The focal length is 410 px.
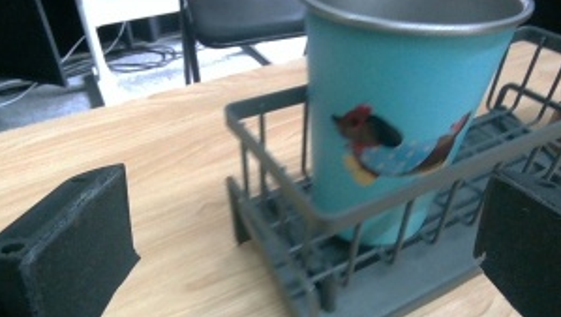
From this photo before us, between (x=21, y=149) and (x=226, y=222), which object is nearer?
(x=226, y=222)

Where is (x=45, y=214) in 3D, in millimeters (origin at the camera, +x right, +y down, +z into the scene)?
(-40, 10, 68)

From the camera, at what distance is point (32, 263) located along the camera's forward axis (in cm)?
5.9

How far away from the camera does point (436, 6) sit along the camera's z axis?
0.192m

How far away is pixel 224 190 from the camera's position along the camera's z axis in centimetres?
30.9

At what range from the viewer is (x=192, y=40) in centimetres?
110.5

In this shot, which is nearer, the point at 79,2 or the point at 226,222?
the point at 226,222

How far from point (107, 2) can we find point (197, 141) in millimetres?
1496

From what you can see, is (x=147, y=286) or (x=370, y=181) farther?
(x=147, y=286)

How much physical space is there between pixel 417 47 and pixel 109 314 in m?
0.208

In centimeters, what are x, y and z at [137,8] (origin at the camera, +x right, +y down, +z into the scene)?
(-58.0, -60.9, 165.5)

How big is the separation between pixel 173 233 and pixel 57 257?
0.703ft

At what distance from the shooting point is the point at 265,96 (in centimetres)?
21.1

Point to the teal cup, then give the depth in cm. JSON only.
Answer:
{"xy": [404, 89], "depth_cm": 14.4}

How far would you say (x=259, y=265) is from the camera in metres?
0.252

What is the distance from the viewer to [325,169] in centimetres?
18.8

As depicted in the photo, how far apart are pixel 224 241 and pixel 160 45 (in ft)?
6.401

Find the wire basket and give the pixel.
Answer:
[319,231]

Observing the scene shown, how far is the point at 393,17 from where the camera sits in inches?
7.88
